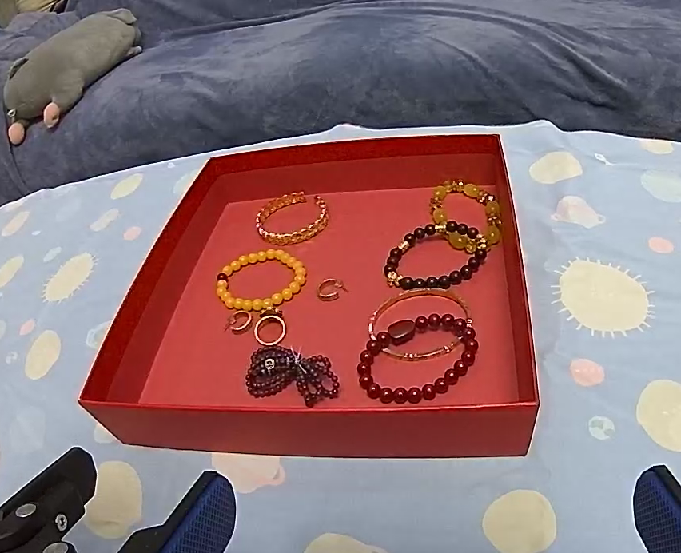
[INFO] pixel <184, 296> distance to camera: 0.360 m.
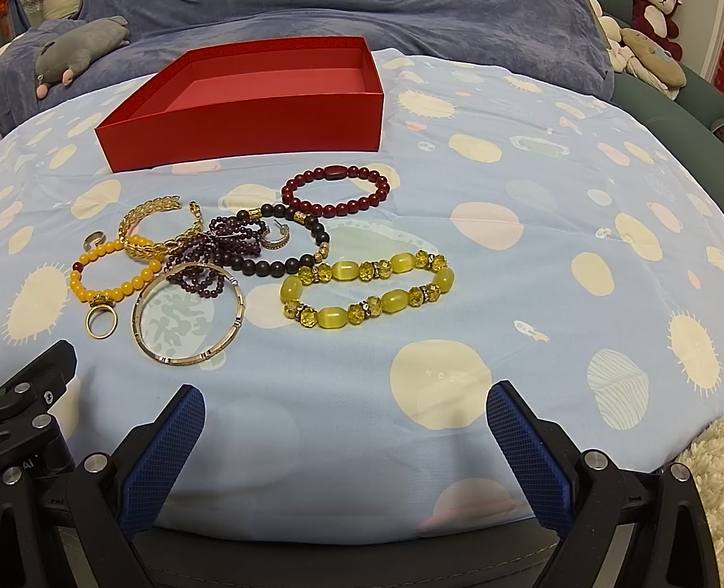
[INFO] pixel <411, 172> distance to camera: 0.244 m.
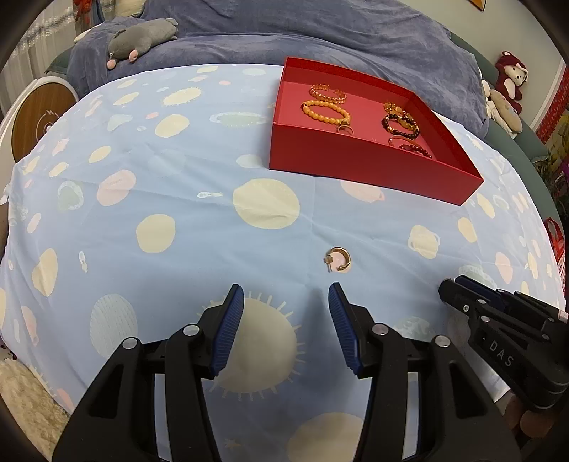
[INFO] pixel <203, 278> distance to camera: 0.133 m.
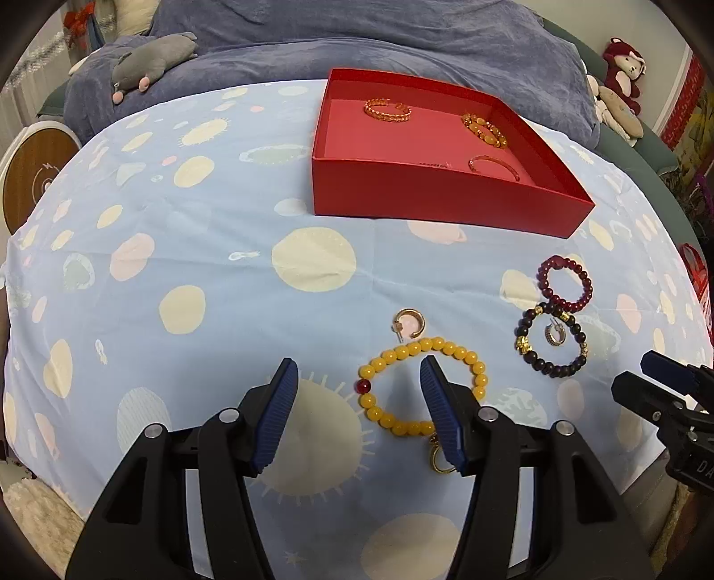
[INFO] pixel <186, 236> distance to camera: 0.172 m.
